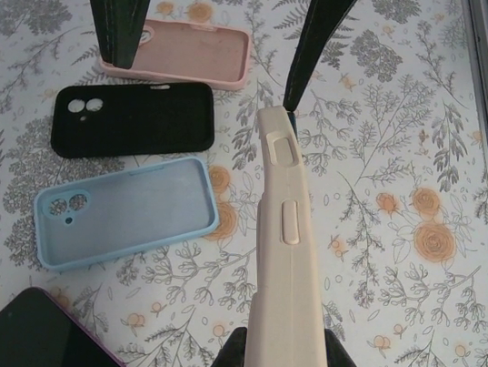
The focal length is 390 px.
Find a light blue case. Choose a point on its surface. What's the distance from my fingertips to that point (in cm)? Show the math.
Where the fingertips would meet: pixel (283, 351), depth ≈ 9.5 cm
Light blue case: pixel (109, 216), depth ≈ 34.9 cm
Forward = object depth - fingertip depth = 34.9 - 9.5 = 25.4 cm
Right of the fingertips ≈ -15.0 cm
Down from the fingertips ≈ -2.7 cm
Total distance = √(forward² + right² + down²) = √(25.4² + (-15.0)² + (-2.7)²) = 29.6 cm
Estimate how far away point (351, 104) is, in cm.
41.7
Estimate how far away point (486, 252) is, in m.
0.366
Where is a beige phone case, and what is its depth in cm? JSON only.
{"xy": [286, 361], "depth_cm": 6.4}
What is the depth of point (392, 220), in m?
0.371
